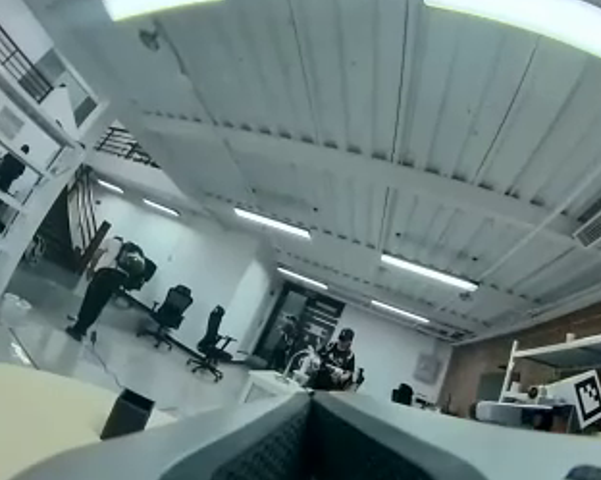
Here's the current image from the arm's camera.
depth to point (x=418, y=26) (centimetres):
135
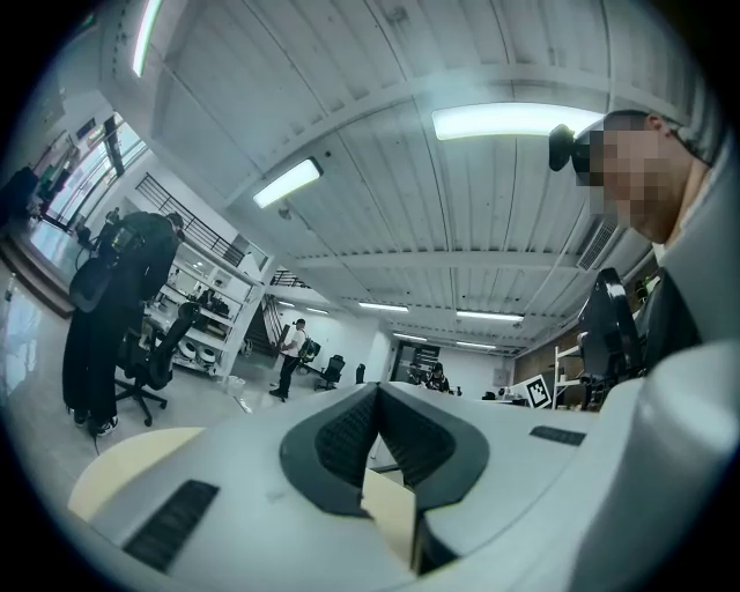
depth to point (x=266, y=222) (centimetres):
278
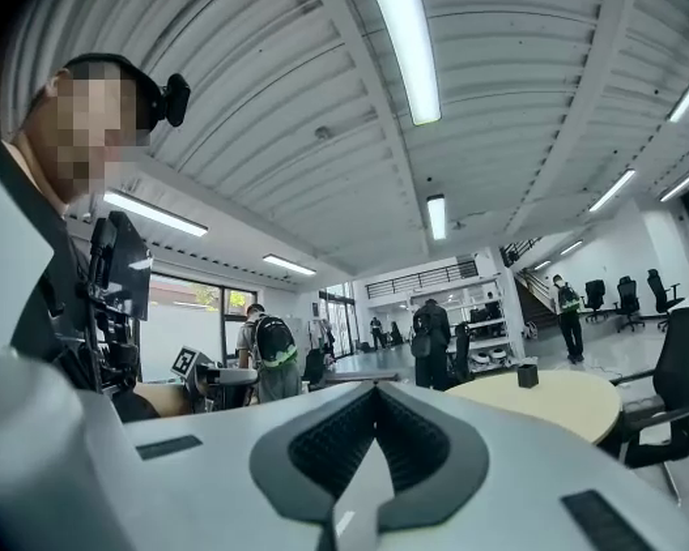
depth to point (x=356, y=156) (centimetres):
179
